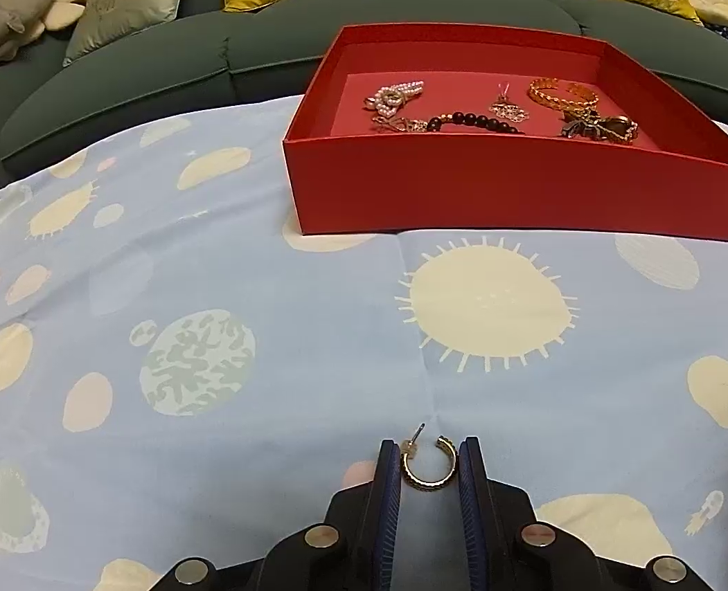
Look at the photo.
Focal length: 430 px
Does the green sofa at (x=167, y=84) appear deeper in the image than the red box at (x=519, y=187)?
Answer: yes
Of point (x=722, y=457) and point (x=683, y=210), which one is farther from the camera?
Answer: point (x=683, y=210)
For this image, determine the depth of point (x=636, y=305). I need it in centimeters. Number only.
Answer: 15.2
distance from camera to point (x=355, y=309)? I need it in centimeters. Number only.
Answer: 16.5
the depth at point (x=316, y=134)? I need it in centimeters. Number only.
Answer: 21.9
